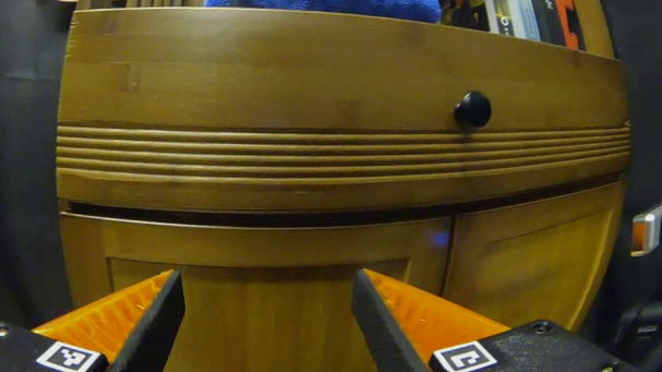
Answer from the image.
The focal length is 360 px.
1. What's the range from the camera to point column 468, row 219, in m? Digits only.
0.26
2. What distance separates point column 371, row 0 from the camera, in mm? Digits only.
234
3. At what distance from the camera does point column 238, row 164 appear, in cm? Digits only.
20
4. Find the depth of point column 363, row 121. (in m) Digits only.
0.21
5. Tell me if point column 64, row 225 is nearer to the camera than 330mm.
Yes.
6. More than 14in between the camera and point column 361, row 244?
No.
